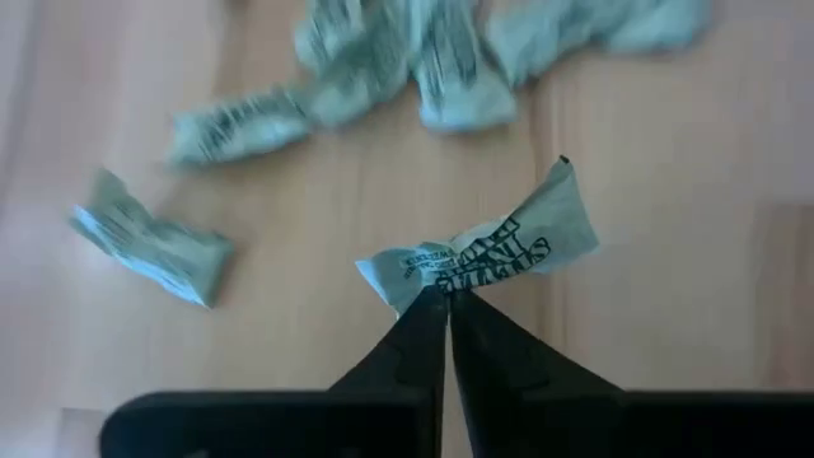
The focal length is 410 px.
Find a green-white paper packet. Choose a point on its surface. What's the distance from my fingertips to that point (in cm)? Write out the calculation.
Where the fingertips would meet: at (449, 305), depth ~ 11.0 cm
Green-white paper packet: at (176, 255), depth ~ 13.5 cm
Ahead = object depth - fingertip depth = 13.5 - 11.0 = 2.5 cm
Right of the fingertips ~ -8.8 cm
Down from the fingertips ~ -1.2 cm
Total distance = sqrt(ahead**2 + right**2 + down**2) = sqrt(2.5**2 + (-8.8)**2 + (-1.2)**2) = 9.2 cm
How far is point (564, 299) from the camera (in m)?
0.120
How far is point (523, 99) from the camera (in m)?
0.131
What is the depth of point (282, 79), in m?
0.149
